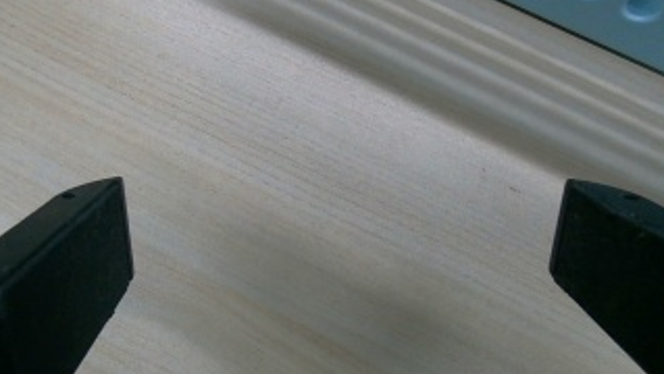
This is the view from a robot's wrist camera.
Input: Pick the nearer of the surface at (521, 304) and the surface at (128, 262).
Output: The surface at (128, 262)
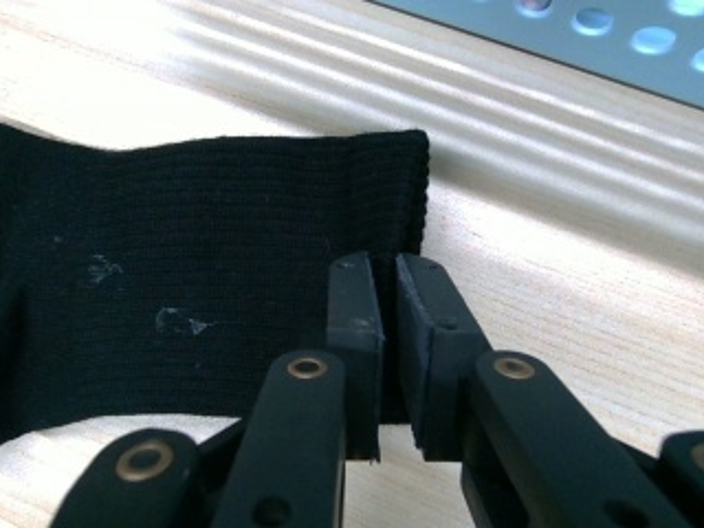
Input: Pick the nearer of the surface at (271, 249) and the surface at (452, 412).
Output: The surface at (452, 412)
